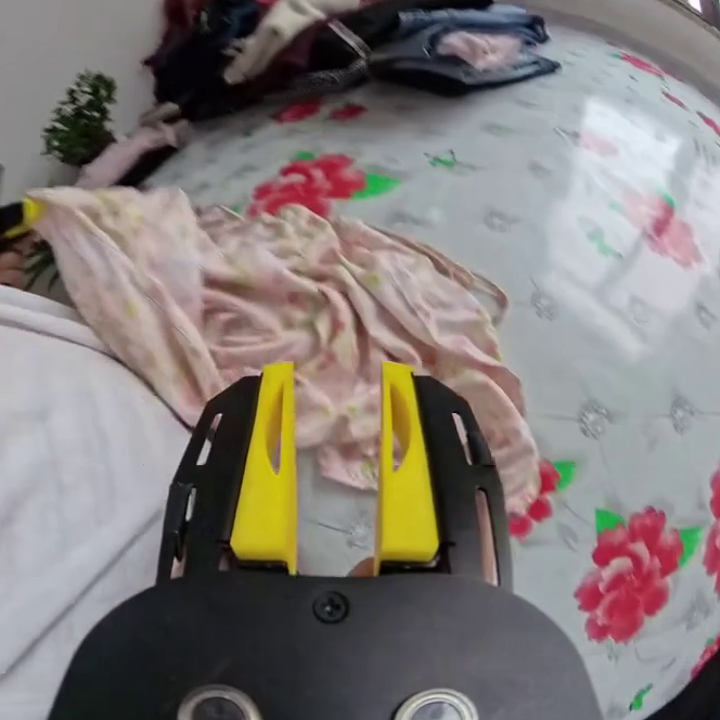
the depth at point (337, 530)? Answer in meters.
Answer:
0.251 m
Please tell me the depth of point (310, 505) as seen from the camera. Answer in meters.
Answer:
0.264 m
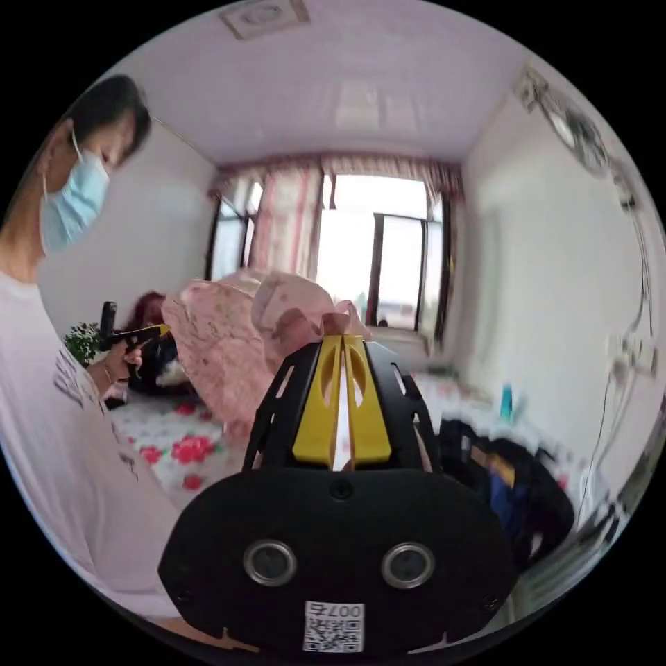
the depth at point (404, 243)? Answer in meters.
Answer:
2.104 m
Please tell me the depth of point (393, 313) as seen from the camera. Answer in meters.
Answer:
2.278 m
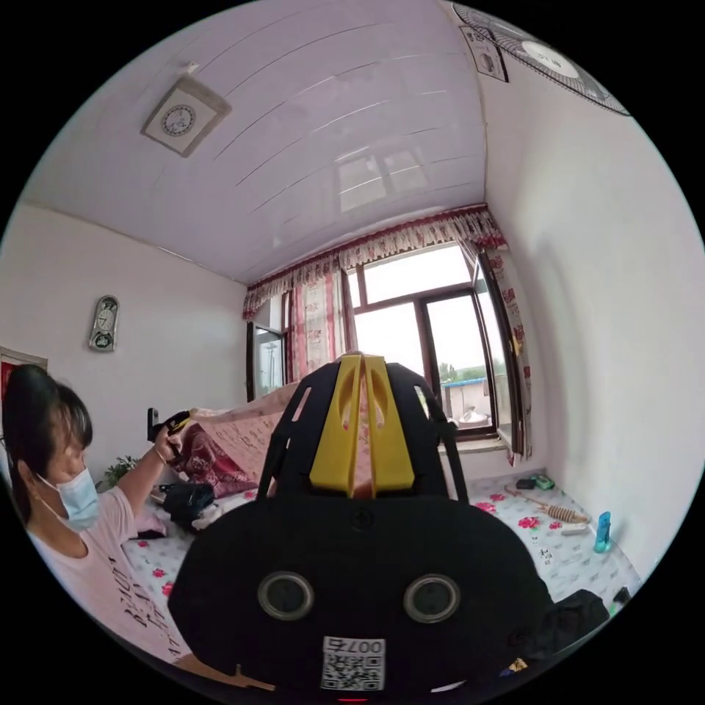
the depth at point (281, 341)? Answer in meters.
Answer:
2.569 m
Please tell me the depth of point (252, 386) as seen from the camera. Answer in meters.
Answer:
2.037 m
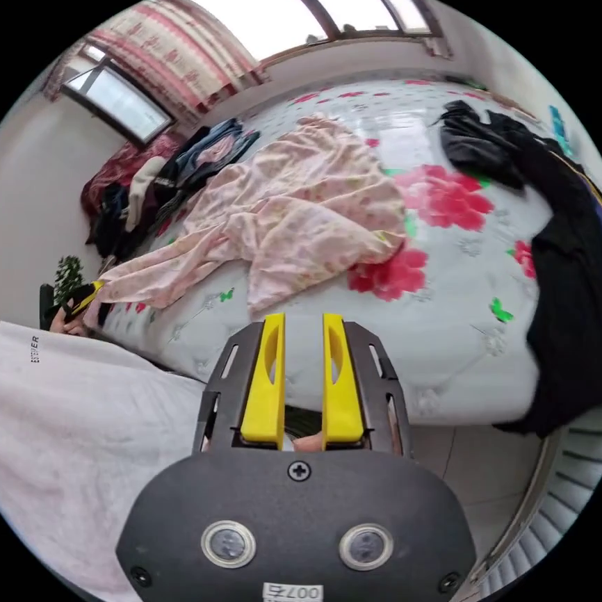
the depth at point (215, 158)? Answer in meters.
Answer:
0.589 m
Please tell me the depth of point (255, 250) as seen from the camera. Answer in meters.
Answer:
0.353 m
